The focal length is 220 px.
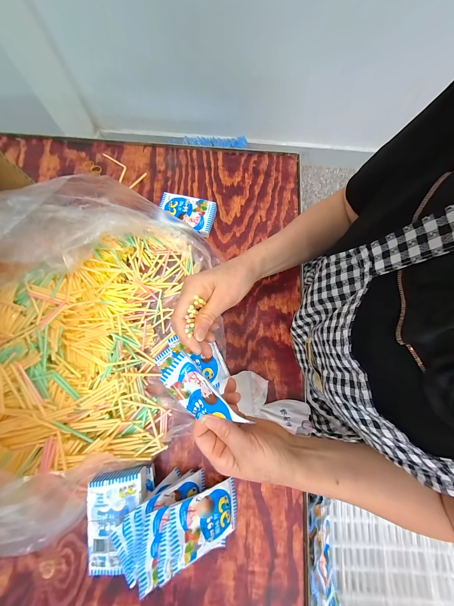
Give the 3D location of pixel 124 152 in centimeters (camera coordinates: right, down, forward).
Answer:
(-22.4, -32.7, 47.8)

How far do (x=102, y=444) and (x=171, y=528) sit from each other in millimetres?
142

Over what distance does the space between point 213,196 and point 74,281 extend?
0.307 meters

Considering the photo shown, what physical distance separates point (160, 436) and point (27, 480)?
153 mm

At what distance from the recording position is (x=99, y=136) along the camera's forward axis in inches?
42.23

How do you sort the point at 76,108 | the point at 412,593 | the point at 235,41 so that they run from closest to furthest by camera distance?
the point at 412,593 → the point at 235,41 → the point at 76,108

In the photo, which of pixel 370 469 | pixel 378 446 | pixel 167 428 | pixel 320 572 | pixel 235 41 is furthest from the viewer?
pixel 235 41

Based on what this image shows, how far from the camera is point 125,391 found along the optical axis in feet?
1.137

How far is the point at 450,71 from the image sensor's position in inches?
33.44

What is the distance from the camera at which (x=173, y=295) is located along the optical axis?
1.316 feet

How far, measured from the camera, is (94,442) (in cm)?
31.8

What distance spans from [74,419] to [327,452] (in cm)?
34.3

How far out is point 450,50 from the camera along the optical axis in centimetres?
78.9

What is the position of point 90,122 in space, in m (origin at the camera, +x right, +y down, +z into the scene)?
(-0.634, -0.839, 1.020)

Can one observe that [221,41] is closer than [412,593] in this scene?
No

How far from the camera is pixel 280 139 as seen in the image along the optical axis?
109.2cm

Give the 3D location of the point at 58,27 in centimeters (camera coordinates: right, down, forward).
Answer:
(-56.2, -91.6, 73.1)

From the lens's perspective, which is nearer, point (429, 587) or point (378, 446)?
point (378, 446)

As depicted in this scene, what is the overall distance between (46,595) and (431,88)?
176.1cm

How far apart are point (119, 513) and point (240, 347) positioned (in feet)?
0.909

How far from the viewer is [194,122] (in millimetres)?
1060

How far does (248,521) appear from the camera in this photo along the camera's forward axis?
1.078 feet

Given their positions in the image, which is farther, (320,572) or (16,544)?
(320,572)
